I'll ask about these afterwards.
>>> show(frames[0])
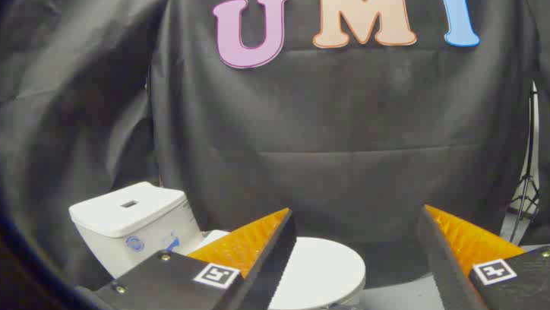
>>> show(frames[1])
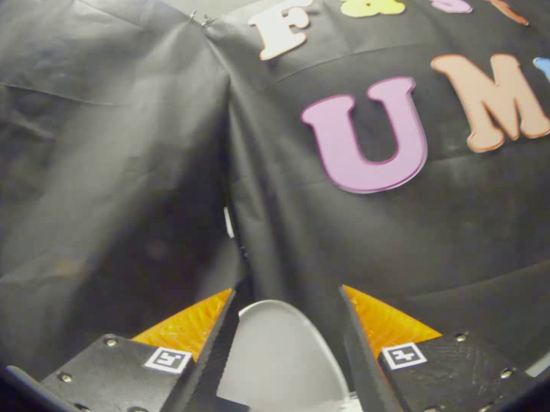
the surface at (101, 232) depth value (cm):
29.6
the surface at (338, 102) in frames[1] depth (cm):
63.0
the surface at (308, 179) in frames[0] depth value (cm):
83.5
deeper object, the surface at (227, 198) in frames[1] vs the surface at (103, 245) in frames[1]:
surface at (227, 198) in frames[1]
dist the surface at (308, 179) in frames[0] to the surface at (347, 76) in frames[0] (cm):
41.0
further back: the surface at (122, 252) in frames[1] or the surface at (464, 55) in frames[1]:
surface at (464, 55) in frames[1]
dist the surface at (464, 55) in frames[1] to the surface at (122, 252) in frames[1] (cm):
100.9
